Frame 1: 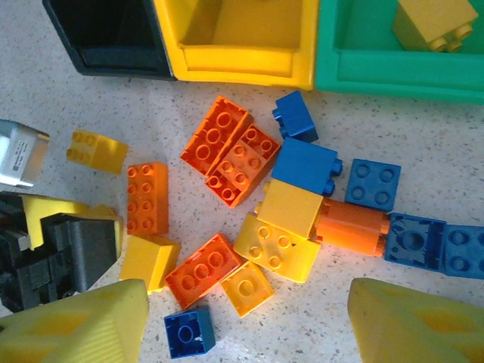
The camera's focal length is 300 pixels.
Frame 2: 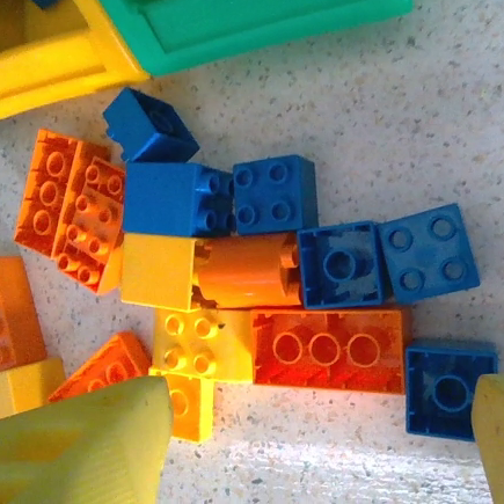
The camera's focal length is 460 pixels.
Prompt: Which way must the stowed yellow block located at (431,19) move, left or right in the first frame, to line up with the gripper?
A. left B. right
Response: A. left

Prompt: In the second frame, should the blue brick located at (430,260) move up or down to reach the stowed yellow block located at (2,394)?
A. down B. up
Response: A. down

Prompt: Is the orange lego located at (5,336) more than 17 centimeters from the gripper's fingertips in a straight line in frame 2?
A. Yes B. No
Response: A. Yes

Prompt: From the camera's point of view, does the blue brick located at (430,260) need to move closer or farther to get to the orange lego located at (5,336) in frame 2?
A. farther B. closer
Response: A. farther

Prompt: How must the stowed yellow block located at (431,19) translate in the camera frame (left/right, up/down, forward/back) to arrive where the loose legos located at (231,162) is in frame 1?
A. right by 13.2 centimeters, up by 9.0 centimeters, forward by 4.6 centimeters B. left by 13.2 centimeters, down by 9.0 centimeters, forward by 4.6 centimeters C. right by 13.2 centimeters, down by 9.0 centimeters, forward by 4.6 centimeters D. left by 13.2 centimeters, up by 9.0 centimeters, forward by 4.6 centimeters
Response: B. left by 13.2 centimeters, down by 9.0 centimeters, forward by 4.6 centimeters

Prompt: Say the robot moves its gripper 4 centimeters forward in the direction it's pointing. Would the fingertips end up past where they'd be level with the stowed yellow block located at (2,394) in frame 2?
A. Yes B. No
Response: B. No

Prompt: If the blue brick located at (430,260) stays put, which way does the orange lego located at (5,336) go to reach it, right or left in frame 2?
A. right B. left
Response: A. right

